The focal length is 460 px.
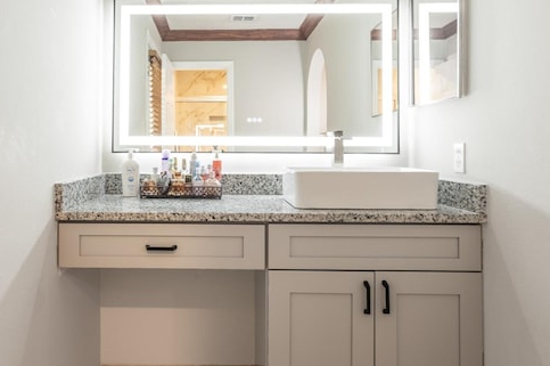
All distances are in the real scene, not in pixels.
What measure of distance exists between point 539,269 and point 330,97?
3.95 feet

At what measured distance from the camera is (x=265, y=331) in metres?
1.58

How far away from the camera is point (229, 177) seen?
6.96ft

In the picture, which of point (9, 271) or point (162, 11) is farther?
point (162, 11)

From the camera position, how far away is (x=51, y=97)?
1464 mm

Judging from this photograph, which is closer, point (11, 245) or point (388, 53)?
point (11, 245)

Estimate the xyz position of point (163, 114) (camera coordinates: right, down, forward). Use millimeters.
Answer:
(-530, -324, 2147)

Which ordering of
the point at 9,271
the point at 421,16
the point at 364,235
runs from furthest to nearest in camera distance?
1. the point at 421,16
2. the point at 364,235
3. the point at 9,271

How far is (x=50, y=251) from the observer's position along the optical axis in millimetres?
1451

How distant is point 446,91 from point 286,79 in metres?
0.75

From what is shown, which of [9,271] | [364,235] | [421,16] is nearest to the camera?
[9,271]

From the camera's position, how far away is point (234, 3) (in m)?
2.16

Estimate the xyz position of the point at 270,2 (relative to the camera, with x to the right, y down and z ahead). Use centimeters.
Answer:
(-2, -85, 218)

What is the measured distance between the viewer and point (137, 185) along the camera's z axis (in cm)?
198

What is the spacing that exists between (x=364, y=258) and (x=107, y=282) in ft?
4.04

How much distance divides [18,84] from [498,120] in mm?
1415

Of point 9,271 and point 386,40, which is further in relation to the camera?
point 386,40

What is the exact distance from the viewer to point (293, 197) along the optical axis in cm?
171

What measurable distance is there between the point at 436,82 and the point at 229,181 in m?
0.97

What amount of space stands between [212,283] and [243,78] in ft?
3.22

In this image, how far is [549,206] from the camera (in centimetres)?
125

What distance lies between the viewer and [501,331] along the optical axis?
1475 mm

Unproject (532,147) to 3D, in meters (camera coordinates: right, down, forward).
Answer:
(0.71, -0.10, 1.31)
